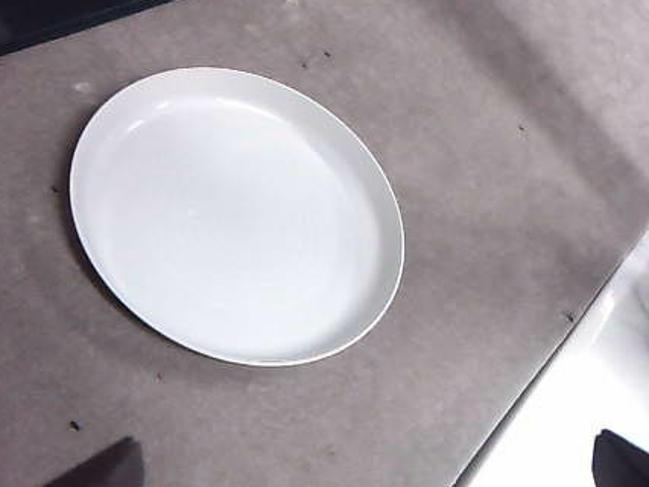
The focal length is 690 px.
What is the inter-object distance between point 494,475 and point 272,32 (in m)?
0.324

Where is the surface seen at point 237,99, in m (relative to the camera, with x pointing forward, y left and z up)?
(0.433, 0.052, 0.087)

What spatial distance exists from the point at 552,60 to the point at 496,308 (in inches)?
10.96

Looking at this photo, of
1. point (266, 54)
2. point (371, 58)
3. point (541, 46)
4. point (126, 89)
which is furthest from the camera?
point (541, 46)

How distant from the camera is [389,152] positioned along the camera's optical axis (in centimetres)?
47.8

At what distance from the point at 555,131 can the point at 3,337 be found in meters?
0.437

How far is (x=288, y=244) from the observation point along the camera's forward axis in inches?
15.91

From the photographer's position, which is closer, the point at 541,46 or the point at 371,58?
the point at 371,58

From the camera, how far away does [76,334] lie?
335mm

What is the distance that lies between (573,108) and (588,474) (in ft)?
1.047

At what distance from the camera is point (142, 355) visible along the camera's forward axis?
342 mm

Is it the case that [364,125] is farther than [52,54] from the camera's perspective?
Yes

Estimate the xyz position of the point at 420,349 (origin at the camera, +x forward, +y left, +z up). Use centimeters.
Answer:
(40.9, -5.7, -6.4)

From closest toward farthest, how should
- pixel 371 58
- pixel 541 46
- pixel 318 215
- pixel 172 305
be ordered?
pixel 172 305 → pixel 318 215 → pixel 371 58 → pixel 541 46

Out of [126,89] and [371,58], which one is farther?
[371,58]

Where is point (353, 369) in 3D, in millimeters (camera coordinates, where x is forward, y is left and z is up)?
(384, -16, -71)

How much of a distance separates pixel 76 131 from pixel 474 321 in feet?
0.849

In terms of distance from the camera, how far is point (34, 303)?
0.334 m

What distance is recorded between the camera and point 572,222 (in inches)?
20.52

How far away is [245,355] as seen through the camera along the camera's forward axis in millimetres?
357

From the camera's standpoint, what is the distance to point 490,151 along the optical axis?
20.53 inches

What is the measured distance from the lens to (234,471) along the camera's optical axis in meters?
0.332

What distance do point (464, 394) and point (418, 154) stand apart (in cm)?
17.6
